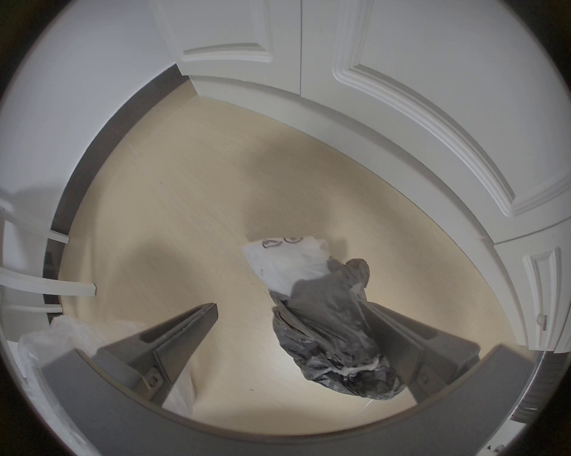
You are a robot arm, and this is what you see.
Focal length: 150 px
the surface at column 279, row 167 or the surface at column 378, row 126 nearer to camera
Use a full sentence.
Of the surface at column 279, row 167 and the surface at column 378, row 126, the shallower in depth is the surface at column 378, row 126.
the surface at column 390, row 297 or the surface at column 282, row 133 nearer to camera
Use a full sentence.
Of the surface at column 390, row 297 and the surface at column 282, row 133, the shallower in depth is the surface at column 390, row 297.
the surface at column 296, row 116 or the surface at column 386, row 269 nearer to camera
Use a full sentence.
Of the surface at column 296, row 116 and the surface at column 386, row 269, the shallower in depth is the surface at column 386, row 269.
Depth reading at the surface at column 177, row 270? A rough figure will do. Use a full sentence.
The z-distance from the camera to the surface at column 177, row 270 is 22 centimeters.
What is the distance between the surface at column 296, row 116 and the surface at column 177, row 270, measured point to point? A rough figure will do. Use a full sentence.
The distance from the surface at column 296, row 116 to the surface at column 177, row 270 is 35 centimeters.
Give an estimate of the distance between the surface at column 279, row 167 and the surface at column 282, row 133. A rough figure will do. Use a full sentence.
A string stretched from the surface at column 279, row 167 to the surface at column 282, row 133 would measure 9 centimeters.
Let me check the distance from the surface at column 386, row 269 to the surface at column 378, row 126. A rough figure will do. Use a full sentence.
The surface at column 378, row 126 lies at a distance from the surface at column 386, row 269 of about 21 centimeters.
